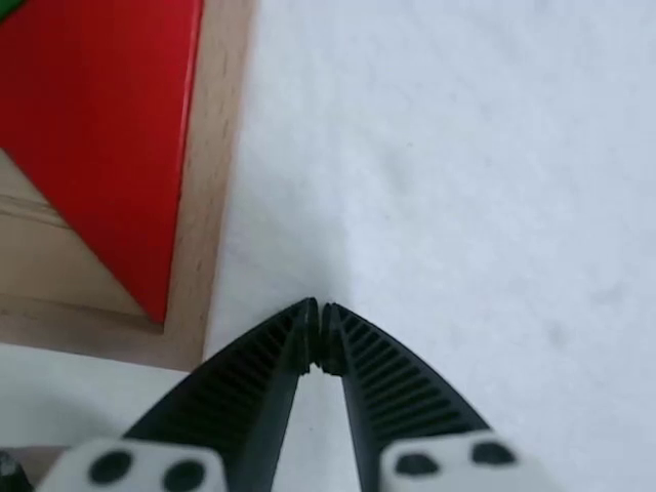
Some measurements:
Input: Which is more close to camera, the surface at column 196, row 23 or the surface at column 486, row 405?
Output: The surface at column 196, row 23
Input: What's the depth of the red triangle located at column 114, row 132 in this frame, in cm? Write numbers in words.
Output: Eleven centimetres
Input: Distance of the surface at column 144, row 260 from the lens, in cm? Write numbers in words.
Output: Twelve centimetres
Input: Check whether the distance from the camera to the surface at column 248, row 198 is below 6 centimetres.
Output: No
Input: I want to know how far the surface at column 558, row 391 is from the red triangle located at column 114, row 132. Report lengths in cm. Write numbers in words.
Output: Fourteen centimetres
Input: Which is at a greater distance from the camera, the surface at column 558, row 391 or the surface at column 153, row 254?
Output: The surface at column 558, row 391
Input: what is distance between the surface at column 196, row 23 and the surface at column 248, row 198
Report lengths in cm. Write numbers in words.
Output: Four centimetres
